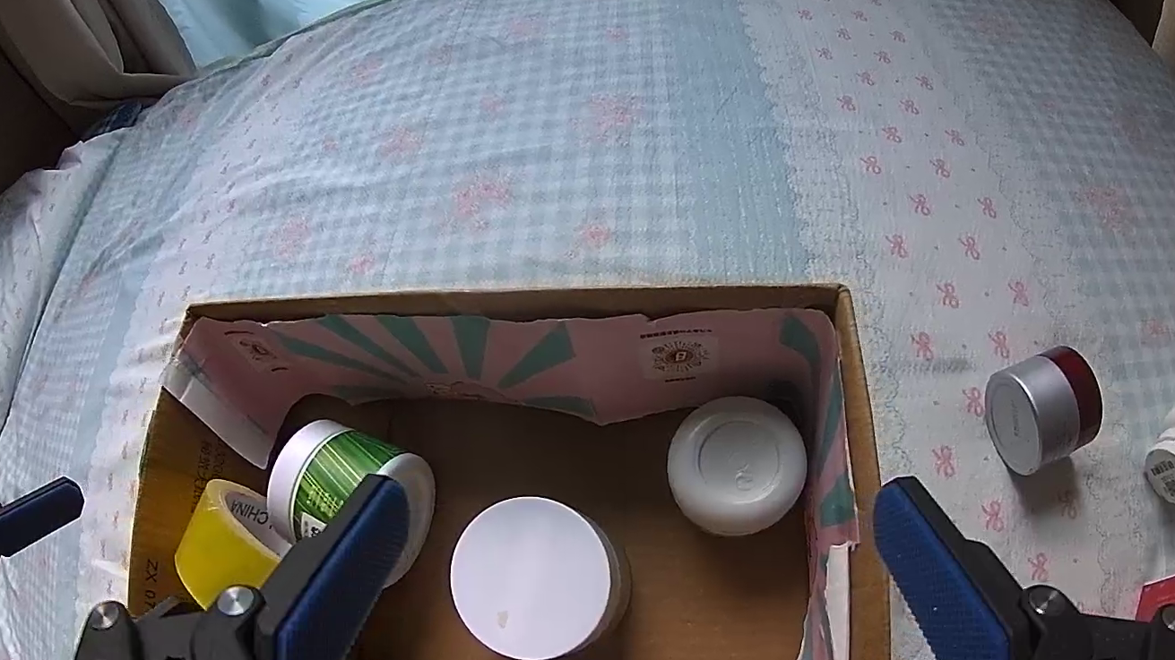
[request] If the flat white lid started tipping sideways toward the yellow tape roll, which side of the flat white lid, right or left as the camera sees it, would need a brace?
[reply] left
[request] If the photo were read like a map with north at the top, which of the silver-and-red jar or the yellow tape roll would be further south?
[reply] the yellow tape roll
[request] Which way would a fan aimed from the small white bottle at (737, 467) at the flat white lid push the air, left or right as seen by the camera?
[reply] left
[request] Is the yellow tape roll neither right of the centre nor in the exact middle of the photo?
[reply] yes
